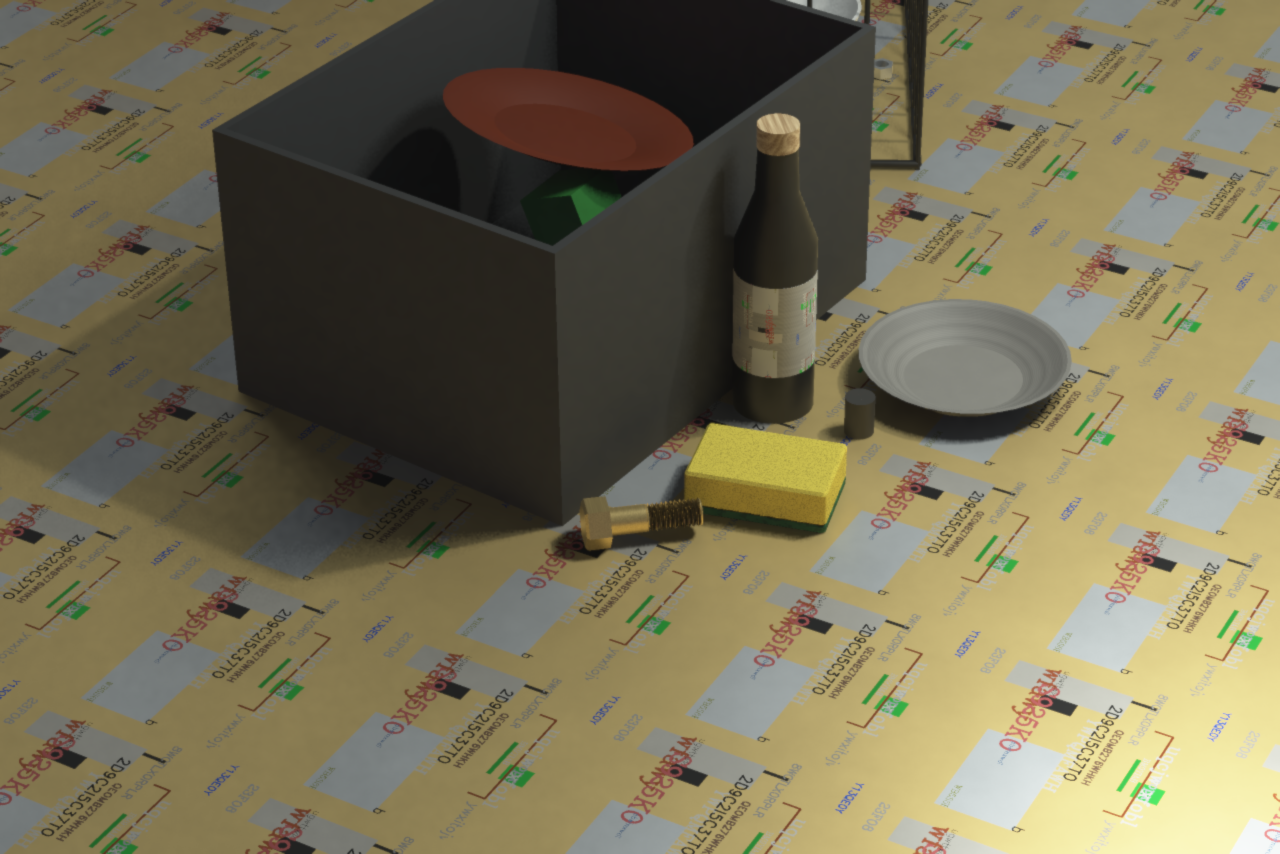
viewer distance to the sponge at (767, 477): 2.1 metres
the surface at (510, 45) to the bolt at (633, 519) dist: 0.5 metres
the nut at (883, 69) depth estimate: 2.6 metres
the surface at (955, 104) / the sponge at (767, 477) distance: 0.6 metres
